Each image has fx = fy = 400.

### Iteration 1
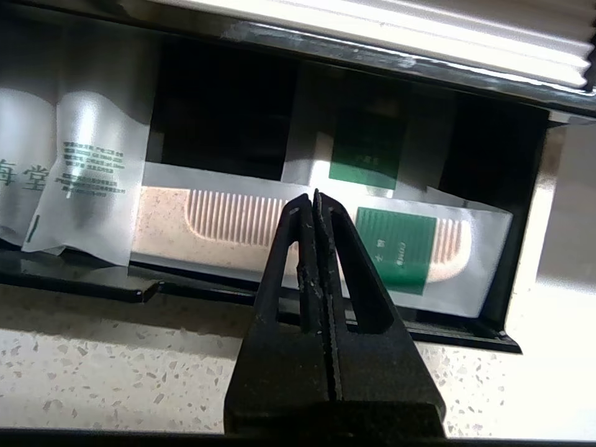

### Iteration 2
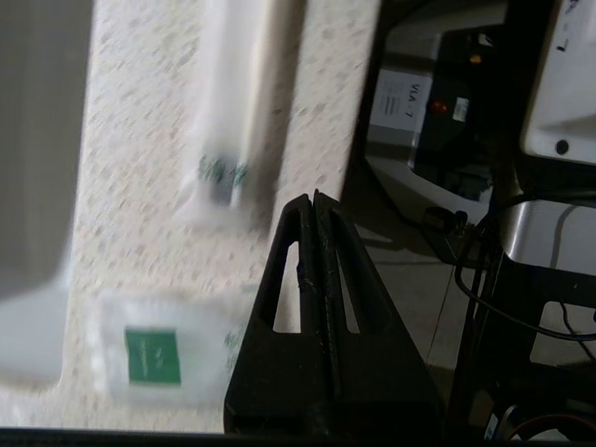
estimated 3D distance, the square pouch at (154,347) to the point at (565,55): 31.0 cm.
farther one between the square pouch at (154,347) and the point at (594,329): The point at (594,329).
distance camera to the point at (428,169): 81.4 cm.
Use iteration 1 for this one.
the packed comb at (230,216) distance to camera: 15.3 cm.
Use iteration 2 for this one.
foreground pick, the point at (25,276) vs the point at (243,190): The point at (243,190).
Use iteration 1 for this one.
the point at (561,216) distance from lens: 20.7 cm.
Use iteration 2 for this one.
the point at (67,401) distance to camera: 21.8 cm.
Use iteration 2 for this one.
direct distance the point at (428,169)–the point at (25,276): 70.5 cm.
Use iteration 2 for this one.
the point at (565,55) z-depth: 27.3 cm.
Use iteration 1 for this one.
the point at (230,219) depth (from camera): 15.3 cm.
